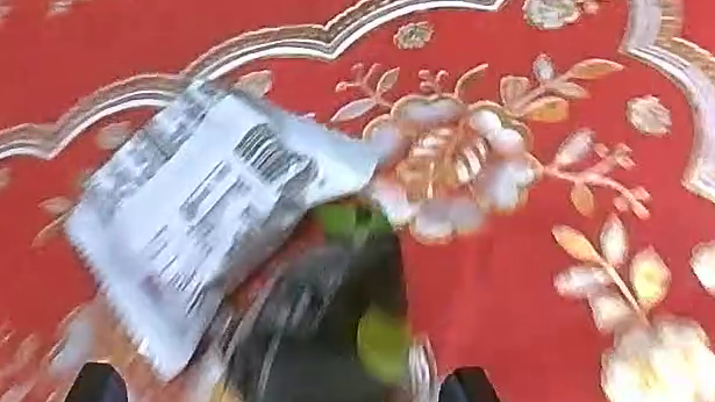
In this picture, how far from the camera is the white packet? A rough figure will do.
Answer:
approx. 7 in
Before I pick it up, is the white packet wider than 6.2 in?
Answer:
no
